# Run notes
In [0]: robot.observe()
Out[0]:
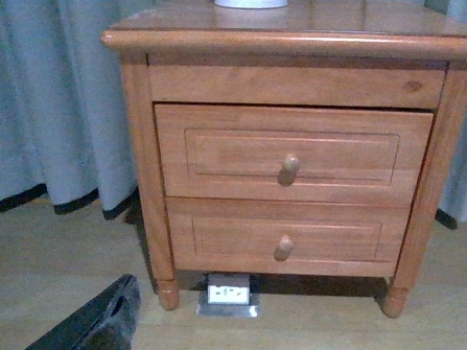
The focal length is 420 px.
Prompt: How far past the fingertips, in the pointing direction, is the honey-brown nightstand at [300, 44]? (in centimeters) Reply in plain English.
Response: The gripper's remaining advance to be level with the honey-brown nightstand at [300, 44] is 41.5 cm.

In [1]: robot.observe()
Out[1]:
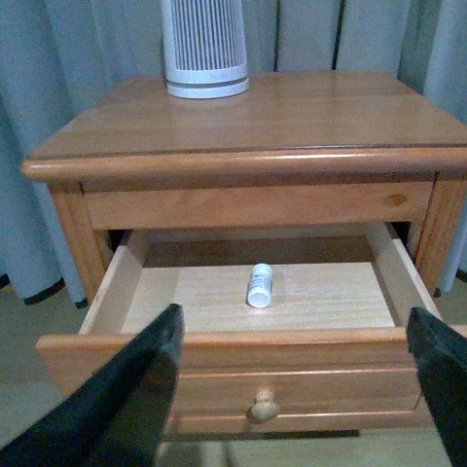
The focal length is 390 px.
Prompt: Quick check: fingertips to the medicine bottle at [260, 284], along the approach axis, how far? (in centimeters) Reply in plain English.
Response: The fingertips would draw level with the medicine bottle at [260, 284] after a forward move of 31.4 cm.

